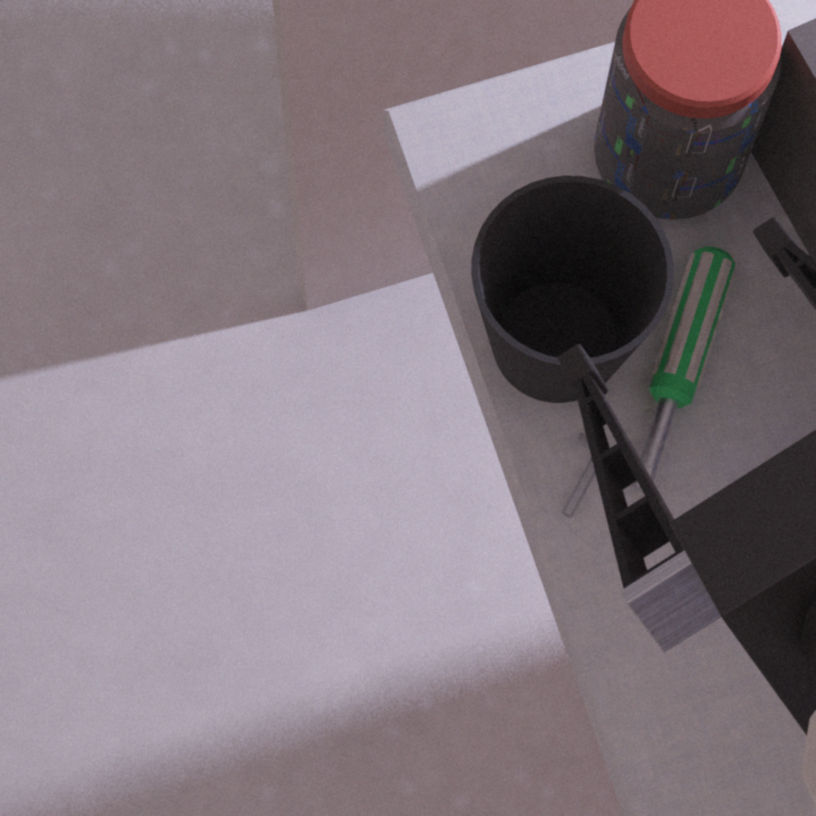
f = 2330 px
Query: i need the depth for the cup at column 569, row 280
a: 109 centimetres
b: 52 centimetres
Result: a
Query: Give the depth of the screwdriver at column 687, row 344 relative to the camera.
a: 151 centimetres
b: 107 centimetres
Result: b
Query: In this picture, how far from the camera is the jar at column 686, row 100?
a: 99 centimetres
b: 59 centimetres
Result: a
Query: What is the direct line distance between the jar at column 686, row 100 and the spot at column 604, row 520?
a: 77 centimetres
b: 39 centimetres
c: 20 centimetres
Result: c
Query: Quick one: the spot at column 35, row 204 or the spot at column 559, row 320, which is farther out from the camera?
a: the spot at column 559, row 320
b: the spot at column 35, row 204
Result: b
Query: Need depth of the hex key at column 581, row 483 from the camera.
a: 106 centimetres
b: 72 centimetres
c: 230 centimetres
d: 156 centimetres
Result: a
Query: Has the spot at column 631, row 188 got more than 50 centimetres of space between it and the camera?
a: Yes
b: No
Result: a
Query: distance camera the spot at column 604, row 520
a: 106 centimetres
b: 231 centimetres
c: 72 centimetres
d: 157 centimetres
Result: a
